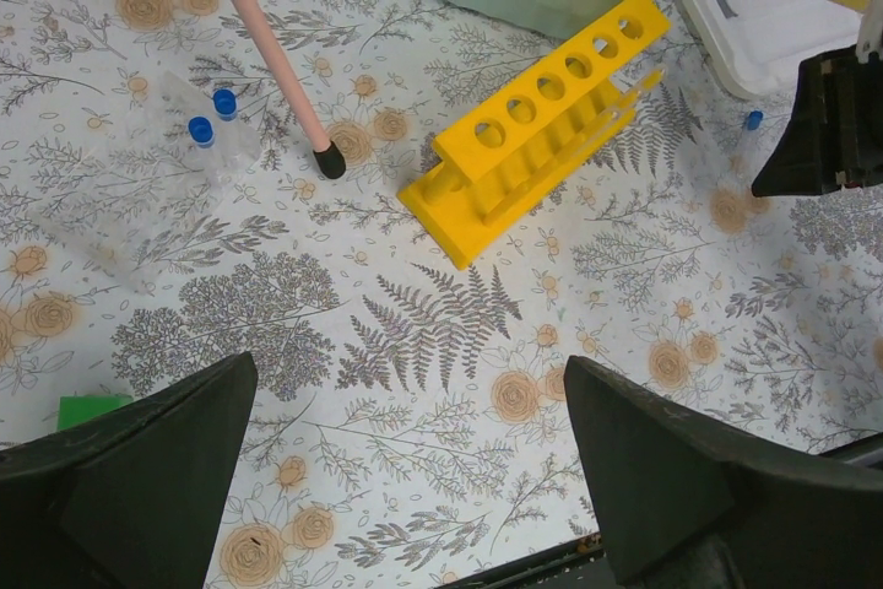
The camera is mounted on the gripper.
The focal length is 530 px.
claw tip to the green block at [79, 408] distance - 9.8 in.
